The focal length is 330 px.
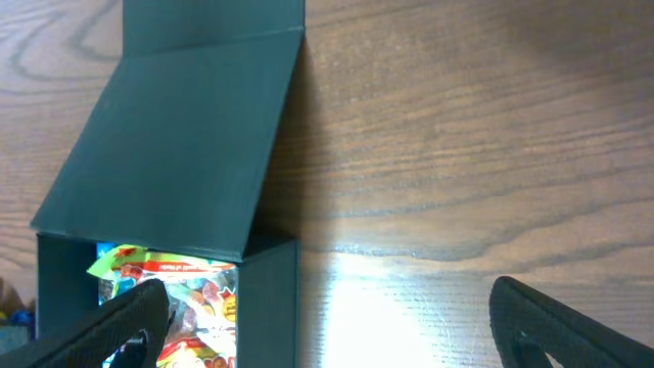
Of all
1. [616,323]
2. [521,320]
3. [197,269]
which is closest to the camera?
[521,320]

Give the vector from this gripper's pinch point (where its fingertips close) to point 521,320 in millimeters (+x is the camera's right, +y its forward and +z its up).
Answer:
(46, -18, 3)

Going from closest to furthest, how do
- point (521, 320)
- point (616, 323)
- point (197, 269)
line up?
point (521, 320)
point (616, 323)
point (197, 269)

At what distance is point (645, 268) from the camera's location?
0.617ft

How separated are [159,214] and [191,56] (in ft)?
0.487

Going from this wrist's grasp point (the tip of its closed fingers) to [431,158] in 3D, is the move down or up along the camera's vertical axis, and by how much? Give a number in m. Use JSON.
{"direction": "up", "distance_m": 0.051}

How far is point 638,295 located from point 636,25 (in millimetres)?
155

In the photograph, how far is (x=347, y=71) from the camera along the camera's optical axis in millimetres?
249

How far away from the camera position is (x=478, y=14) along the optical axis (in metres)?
0.216

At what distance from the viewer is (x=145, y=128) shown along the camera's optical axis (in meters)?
0.269

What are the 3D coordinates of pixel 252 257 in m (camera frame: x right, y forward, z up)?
(-0.044, 0.205, -0.046)

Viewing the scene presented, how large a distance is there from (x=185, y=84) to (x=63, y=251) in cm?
19.3

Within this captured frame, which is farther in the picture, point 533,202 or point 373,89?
point 373,89

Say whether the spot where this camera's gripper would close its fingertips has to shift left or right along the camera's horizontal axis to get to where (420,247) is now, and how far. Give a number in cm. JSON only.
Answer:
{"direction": "right", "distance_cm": 6.8}

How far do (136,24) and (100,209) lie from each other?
19.3 cm

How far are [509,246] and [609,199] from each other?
2.39 inches

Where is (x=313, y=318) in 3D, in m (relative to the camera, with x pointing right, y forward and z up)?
(-0.009, 0.264, -0.109)

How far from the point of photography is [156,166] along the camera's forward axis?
24.4 cm

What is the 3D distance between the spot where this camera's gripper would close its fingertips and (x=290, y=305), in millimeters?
175

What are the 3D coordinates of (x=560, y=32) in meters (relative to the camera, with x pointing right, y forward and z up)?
(0.144, 0.200, 0.091)

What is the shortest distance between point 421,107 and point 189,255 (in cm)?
18.1

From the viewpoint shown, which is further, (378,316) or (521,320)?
(378,316)

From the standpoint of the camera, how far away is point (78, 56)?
1.174 feet

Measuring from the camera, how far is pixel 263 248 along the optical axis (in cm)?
22.2

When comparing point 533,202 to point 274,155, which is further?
point 274,155

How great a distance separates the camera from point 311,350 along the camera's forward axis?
0.870 feet

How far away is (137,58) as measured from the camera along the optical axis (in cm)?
32.1
